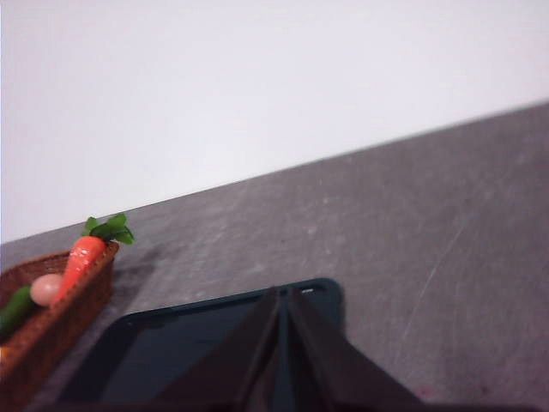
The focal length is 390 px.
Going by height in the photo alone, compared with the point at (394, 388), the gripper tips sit higher.
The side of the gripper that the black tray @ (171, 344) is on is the left.
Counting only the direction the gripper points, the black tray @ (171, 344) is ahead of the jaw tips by 7.9 in.
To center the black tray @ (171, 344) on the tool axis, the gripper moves 4.2 in to the left and 7.6 in down.
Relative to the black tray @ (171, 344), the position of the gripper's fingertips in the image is higher.
